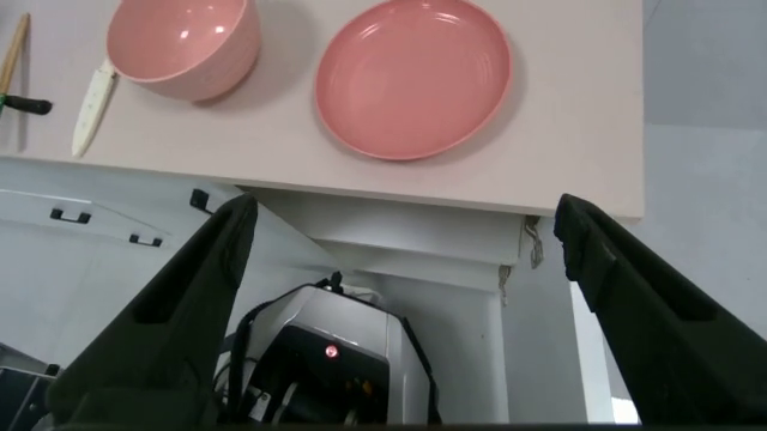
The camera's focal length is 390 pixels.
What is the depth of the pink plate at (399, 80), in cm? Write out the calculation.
Actual span: about 17.0 cm
Opposite edges: (316, 80), (511, 80)
Span in pixels = 511 - 316 = 195 px
Distance from the camera = focal length * actual span / span in pixels = 390 * 17.0 / 195 = 34.0 cm
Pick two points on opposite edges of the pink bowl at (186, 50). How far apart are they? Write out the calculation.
Actual span: about 13.9 cm
Opposite edges: (108, 50), (258, 50)
Span in pixels = 258 - 108 = 150 px
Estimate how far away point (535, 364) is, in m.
0.468
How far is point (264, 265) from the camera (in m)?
1.191
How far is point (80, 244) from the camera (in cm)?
137.2
